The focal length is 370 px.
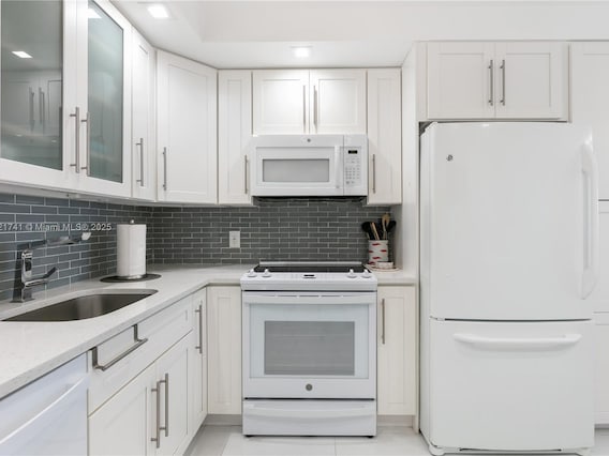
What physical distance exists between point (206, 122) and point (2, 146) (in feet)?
4.59

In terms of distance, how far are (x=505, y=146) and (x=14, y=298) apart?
2272mm

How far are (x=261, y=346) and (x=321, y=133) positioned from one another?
53.4 inches

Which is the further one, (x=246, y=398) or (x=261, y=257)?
(x=261, y=257)

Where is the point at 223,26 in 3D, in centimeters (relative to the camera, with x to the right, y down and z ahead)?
(-45, -114, 212)

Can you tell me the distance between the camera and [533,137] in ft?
5.77

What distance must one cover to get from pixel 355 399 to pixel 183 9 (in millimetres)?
2222

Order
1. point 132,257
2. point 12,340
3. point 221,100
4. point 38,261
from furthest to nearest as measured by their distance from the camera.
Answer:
1. point 221,100
2. point 132,257
3. point 38,261
4. point 12,340

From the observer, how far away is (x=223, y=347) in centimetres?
212

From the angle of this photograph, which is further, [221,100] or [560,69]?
[221,100]

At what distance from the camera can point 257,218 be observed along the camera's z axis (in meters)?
2.74

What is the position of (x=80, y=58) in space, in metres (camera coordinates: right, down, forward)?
(-0.86, -0.65, 1.46)

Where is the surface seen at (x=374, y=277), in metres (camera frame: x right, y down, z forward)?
(0.39, 0.28, 2.07)

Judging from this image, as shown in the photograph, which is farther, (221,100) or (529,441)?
(221,100)

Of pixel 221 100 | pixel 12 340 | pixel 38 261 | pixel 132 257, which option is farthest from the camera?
pixel 221 100

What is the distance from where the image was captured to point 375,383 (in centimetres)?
205

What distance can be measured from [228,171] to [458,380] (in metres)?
1.80

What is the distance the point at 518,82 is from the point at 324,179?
1.21 meters

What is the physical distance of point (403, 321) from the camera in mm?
2062

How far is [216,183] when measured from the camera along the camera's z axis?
245cm

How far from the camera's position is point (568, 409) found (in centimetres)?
179

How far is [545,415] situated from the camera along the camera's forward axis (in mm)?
1788

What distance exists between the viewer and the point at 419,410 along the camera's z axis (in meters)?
2.07
